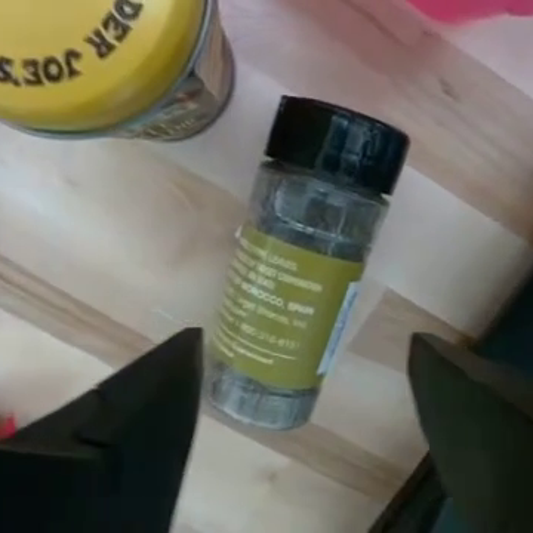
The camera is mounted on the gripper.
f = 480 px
Q1. If the spice jar seen at x=330, y=169 and the yellow-lidded jar seen at x=83, y=67 were swept leftward together in the camera's view, which of the spice jar seen at x=330, y=169 or the yellow-lidded jar seen at x=83, y=67 would be at the back, liable to be bumped from behind?
[A] the spice jar [B] the yellow-lidded jar
A1. [A]

Q2. Turn this photo 90° to the right: does the spice jar seen at x=330, y=169 end up above or below the yellow-lidded jar seen at x=83, y=67?
[A] below [B] above
A2. [A]

Q3. Which of the spice jar seen at x=330, y=169 or the label seen at x=282, y=310 would a wiper moving upward from the image's bottom border reach sooner?
[A] the label [B] the spice jar
A3. [A]

